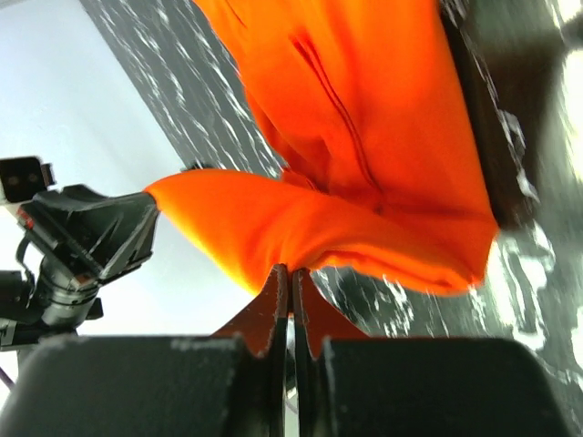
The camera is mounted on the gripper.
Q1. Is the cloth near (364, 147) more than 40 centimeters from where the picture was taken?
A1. no

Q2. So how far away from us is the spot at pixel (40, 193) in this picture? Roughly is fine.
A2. 32 centimeters

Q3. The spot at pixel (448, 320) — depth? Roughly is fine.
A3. 32 centimeters

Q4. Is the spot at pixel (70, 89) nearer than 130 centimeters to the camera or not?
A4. yes

